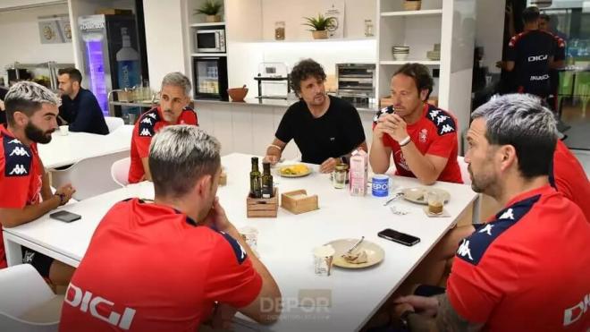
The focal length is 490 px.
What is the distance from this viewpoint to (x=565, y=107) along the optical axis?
234 inches

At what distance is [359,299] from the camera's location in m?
1.46

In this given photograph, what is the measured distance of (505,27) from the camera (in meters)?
5.31

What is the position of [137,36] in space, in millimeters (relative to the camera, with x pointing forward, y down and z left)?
(6645, -1752, 2133)

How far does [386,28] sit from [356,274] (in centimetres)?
330

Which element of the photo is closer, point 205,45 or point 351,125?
point 351,125

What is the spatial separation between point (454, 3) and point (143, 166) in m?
2.75

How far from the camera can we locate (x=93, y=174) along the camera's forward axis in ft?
12.1

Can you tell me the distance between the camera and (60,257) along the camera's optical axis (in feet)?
6.05

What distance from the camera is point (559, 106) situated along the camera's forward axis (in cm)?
591

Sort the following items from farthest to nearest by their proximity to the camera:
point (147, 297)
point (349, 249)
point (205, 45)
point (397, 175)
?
point (205, 45) → point (397, 175) → point (349, 249) → point (147, 297)

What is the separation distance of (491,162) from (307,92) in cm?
184

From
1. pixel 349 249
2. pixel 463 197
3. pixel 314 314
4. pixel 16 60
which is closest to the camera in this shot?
pixel 314 314

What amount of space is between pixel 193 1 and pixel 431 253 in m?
4.30

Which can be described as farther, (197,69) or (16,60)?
(16,60)

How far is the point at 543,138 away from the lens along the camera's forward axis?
53.3 inches

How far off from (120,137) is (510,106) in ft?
11.4

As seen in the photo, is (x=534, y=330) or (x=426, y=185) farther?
(x=426, y=185)

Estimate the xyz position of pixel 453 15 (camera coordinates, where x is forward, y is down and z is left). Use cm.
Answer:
(397, -121, -128)

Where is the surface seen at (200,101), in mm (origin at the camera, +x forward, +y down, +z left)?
(5496, -720, 1054)

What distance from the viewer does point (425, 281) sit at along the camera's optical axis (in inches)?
84.7

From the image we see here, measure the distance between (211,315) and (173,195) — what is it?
365 millimetres

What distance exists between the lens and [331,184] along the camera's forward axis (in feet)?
8.45
